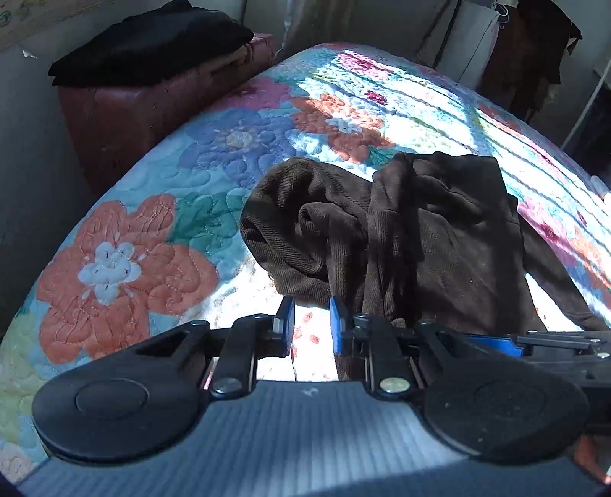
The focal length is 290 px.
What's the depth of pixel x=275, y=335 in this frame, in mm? 100
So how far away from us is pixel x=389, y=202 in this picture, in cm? 24.6
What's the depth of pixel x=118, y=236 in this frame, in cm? 22.8
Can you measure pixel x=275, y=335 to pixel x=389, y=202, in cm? 18.1
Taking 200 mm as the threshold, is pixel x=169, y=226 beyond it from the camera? yes
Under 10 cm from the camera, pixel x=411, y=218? no
